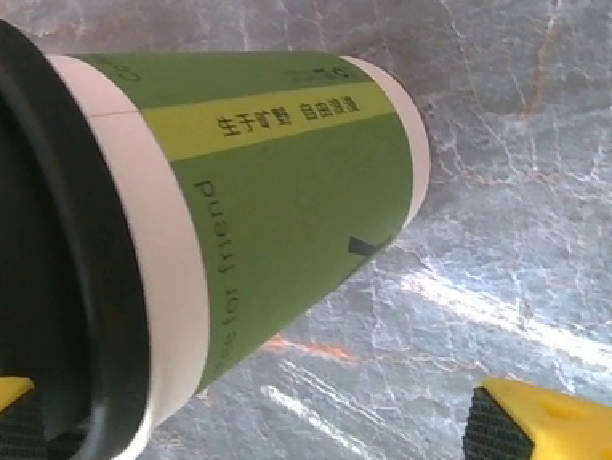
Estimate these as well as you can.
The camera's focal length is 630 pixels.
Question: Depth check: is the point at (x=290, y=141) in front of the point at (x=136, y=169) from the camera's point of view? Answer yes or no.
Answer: No.

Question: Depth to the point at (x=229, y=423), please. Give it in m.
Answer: It's 0.296 metres away.

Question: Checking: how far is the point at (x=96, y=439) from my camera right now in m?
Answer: The camera is 0.106 metres from the point at (x=96, y=439).

